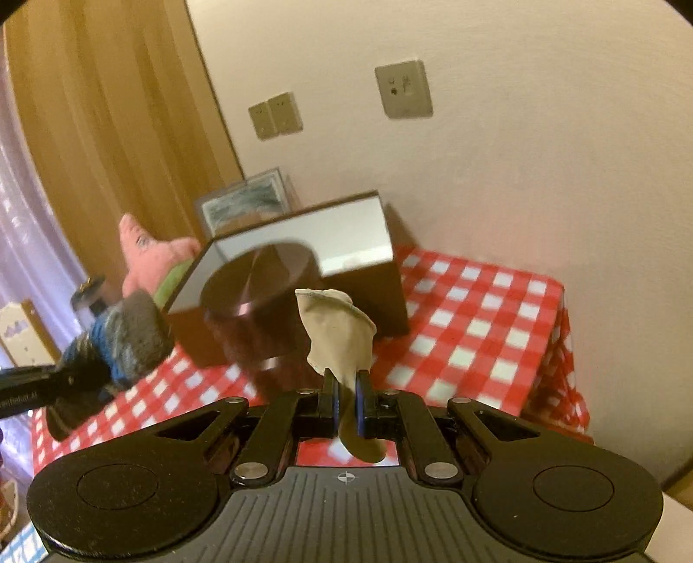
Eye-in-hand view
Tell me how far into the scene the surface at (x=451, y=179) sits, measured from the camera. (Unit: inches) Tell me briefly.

The z-distance from the camera to the surface at (x=451, y=179) is 18.4 inches.

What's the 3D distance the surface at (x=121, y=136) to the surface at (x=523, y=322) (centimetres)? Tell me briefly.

The distance separating the surface at (x=121, y=136) and the surface at (x=523, y=322) is roughly 88.4 centimetres.

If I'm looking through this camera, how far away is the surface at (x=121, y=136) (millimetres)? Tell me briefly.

The distance from the camera to the surface at (x=121, y=136) is 559 millimetres.

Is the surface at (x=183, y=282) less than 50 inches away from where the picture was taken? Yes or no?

Yes.

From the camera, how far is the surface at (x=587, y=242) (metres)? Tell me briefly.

The surface at (x=587, y=242) sits 0.363 metres from the camera.

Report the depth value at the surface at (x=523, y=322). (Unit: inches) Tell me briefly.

From the viewpoint of this photo, the surface at (x=523, y=322) is 15.0 inches away.

